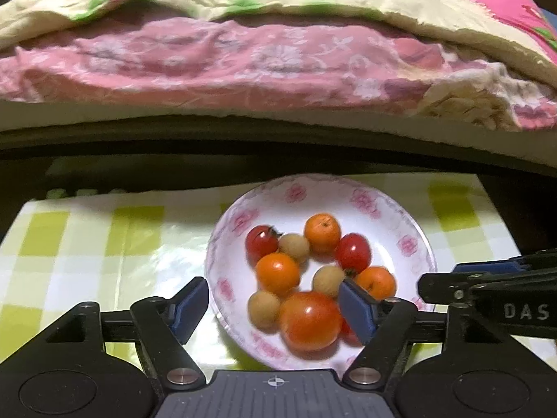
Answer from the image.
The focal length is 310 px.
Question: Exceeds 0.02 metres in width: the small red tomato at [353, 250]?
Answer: Yes.

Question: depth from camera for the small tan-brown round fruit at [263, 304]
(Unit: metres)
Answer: About 0.213 metres.

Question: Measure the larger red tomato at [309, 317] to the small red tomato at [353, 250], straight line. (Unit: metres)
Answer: About 0.074 metres.

